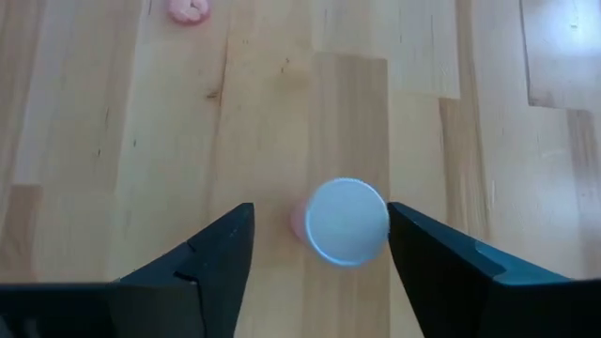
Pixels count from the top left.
width of the white cap at (x=347, y=222) in scene: 2.9 cm
